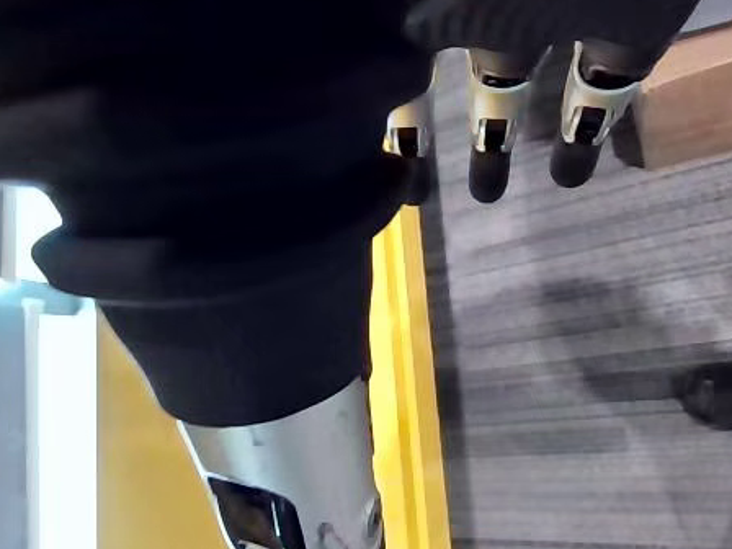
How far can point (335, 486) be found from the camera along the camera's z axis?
0.211 feet

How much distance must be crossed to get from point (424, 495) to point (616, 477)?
0.25 m

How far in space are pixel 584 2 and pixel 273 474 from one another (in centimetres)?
6.9

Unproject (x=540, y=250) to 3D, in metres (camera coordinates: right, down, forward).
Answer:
(0.222, -0.030, 0.619)

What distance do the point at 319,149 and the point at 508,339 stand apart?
60.7cm

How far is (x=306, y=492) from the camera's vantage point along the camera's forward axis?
6.3 cm

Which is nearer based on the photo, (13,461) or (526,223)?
(526,223)

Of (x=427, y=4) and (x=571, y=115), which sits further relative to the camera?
(x=571, y=115)

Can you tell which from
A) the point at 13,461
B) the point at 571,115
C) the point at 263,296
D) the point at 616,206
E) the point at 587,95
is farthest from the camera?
the point at 13,461

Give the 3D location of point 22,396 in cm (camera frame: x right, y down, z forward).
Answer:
(-57.3, 20.6, 87.9)

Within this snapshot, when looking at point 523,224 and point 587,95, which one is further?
point 523,224

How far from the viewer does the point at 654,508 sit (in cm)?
50.4

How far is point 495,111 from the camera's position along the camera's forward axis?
155mm

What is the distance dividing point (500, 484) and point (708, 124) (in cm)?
45.1

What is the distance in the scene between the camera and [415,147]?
132 millimetres

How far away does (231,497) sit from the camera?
6.3 centimetres

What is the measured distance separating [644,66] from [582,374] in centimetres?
53.2

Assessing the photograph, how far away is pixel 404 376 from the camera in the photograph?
0.46 m

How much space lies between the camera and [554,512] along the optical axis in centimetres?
55.4

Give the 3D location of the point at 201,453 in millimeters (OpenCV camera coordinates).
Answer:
(-20, 22, 61)

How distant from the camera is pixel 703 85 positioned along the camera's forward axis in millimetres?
376

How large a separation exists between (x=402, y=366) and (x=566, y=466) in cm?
26.2

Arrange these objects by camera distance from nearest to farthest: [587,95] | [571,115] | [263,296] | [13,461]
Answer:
1. [263,296]
2. [587,95]
3. [571,115]
4. [13,461]
